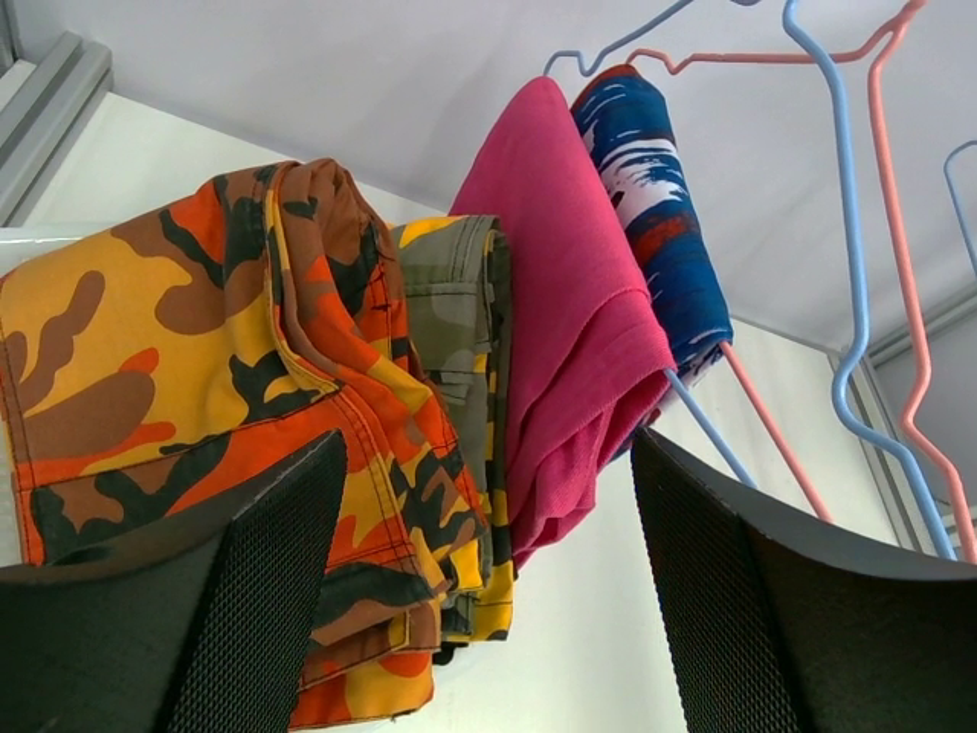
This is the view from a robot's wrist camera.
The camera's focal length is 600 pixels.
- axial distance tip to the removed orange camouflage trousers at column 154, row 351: 143 mm.
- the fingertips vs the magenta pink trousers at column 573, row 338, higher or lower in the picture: Lower.
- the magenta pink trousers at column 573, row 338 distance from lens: 307 mm.
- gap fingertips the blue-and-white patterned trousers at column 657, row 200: 254 mm.
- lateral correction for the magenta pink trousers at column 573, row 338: Right.
